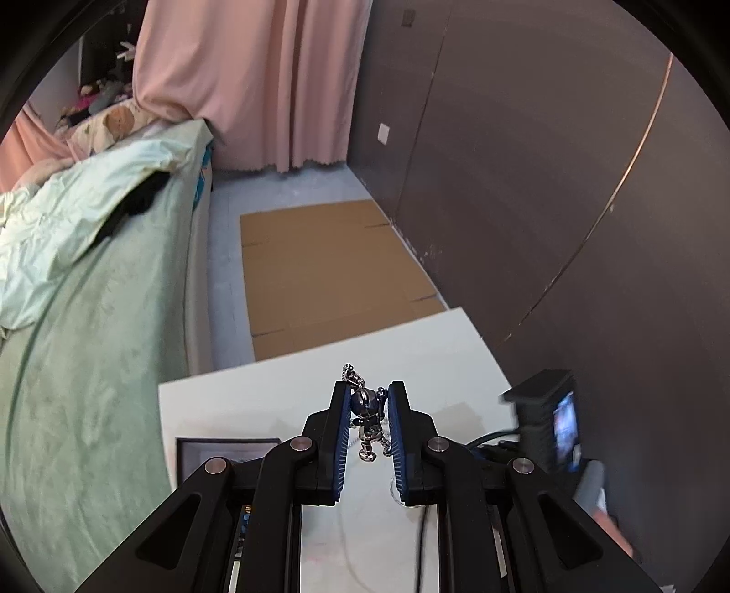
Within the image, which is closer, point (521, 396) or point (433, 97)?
point (521, 396)

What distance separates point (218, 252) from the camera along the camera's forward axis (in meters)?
1.040

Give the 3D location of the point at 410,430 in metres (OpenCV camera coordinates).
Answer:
(0.014, 0.038, 0.087)

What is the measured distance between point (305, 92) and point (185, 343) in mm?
1330

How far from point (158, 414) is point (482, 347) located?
452 mm

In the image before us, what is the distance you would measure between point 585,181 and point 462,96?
49.1 cm

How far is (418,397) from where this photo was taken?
1.083 feet

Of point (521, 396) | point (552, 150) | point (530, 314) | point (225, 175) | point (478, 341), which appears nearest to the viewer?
point (521, 396)

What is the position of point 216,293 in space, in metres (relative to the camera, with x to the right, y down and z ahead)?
(-0.552, -0.088, 0.922)

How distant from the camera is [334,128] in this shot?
4.293ft

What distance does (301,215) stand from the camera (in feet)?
4.103

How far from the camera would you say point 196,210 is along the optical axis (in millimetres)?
774

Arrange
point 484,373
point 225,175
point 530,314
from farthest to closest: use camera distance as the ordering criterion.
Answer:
1. point 225,175
2. point 530,314
3. point 484,373

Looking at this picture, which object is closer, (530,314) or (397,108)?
(530,314)

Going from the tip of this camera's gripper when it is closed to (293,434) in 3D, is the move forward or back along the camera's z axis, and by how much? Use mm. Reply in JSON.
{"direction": "forward", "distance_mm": 153}

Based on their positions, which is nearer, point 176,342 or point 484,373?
point 484,373

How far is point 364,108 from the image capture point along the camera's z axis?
47.93 inches

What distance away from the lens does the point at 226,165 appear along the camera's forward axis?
1261 mm

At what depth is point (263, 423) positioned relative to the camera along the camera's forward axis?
284 mm

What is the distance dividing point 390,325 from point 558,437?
806 mm

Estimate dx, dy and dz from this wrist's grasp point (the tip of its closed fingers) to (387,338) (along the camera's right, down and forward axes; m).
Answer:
(0.027, -0.007, 0.244)

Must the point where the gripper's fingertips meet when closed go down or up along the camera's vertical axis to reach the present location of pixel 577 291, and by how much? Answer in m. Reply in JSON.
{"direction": "up", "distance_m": 0.094}

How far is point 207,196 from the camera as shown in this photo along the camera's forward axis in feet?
3.294

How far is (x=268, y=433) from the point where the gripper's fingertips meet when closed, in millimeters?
206

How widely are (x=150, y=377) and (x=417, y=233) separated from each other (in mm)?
1058

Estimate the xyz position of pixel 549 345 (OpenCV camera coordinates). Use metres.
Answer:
(0.482, 0.076, 0.631)

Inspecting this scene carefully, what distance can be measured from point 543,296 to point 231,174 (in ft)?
5.703
